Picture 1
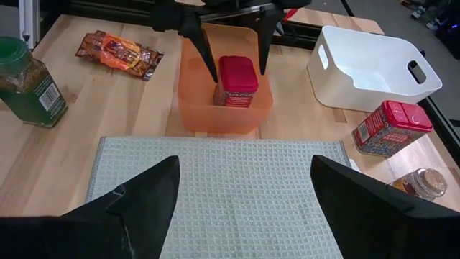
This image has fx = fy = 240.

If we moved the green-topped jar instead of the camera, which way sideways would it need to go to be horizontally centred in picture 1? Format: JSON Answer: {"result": "right"}
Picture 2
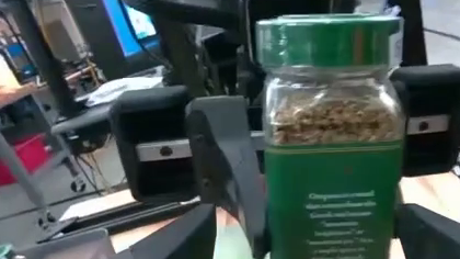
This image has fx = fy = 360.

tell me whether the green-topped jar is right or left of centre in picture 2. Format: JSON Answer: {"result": "right"}
